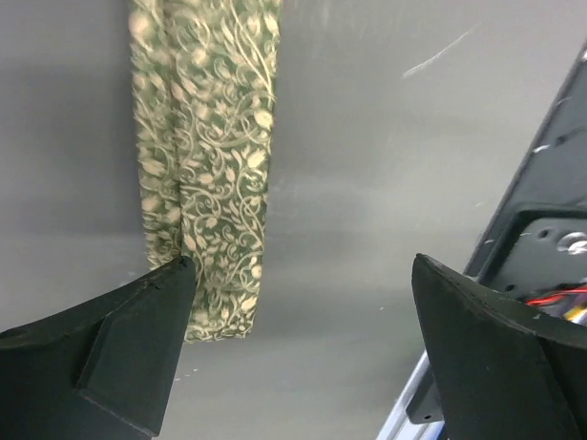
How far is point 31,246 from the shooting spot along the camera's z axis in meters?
0.151

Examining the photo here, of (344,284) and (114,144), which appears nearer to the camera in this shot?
(114,144)

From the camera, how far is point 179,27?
104 mm

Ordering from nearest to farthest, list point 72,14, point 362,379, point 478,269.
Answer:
point 72,14, point 478,269, point 362,379

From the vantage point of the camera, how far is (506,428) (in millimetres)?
80

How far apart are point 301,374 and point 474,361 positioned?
0.546 feet

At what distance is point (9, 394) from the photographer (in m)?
0.059

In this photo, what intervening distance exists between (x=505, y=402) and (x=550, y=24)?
14.4 cm

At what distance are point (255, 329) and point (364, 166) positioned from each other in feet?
0.357

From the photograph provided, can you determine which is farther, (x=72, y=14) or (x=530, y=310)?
(x=72, y=14)

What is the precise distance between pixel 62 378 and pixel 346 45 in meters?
0.128

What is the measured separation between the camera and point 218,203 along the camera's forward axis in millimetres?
131

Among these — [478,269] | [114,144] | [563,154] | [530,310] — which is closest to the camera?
[530,310]

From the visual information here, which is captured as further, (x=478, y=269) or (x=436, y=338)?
(x=478, y=269)

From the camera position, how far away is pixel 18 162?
132mm

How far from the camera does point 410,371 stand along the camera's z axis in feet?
0.885

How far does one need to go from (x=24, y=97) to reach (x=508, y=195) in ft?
0.700

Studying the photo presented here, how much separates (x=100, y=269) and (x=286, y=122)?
4.07 inches

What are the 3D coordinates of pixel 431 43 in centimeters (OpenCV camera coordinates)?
(5.2, -6.7, 13.8)

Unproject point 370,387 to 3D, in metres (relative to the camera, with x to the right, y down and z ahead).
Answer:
(0.056, 0.122, 0.270)

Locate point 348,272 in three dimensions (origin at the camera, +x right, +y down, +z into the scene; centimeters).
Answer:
(2.9, 2.8, 19.8)

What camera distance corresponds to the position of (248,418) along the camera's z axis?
25.9 centimetres

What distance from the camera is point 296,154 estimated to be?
0.152m
